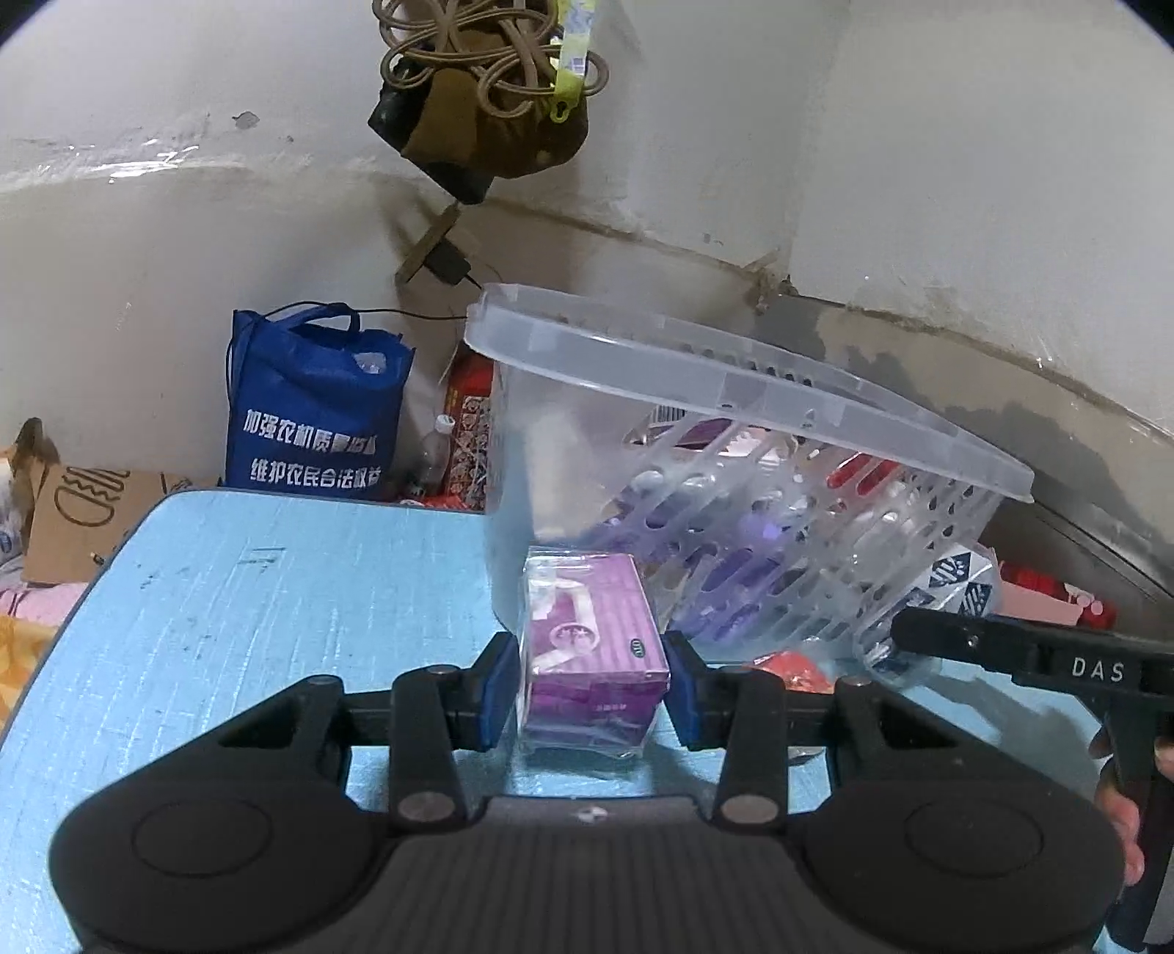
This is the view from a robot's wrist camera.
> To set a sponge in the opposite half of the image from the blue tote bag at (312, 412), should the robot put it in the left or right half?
right
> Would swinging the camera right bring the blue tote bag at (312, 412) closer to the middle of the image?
no
